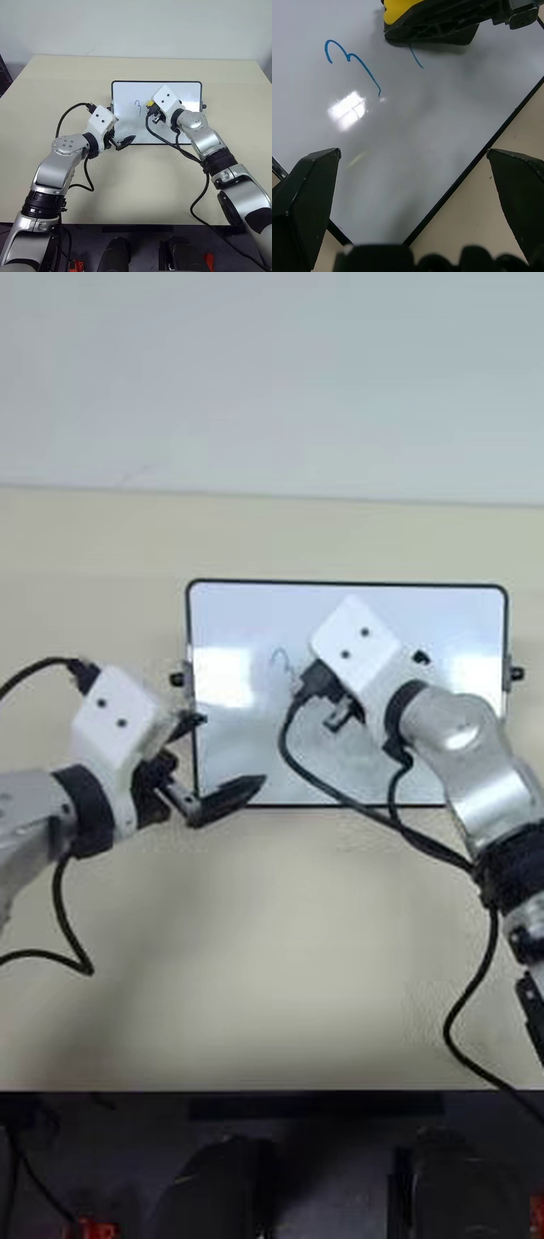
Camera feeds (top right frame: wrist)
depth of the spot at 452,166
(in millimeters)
178
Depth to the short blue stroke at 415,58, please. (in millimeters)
181
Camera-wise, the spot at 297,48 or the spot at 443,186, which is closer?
spot at 297,48
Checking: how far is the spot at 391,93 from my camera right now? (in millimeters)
169
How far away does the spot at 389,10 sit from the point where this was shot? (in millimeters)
152
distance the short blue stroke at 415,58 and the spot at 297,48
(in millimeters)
88
